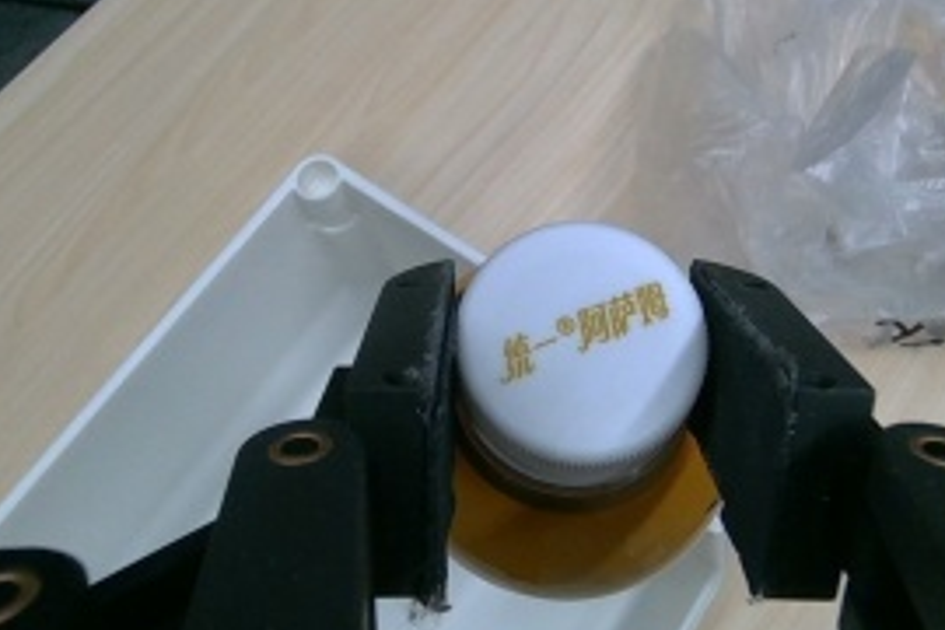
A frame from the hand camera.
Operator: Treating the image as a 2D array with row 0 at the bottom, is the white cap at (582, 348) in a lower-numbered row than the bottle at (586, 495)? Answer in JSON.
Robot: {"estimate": "no"}
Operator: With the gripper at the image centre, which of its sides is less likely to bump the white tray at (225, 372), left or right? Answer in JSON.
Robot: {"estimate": "right"}
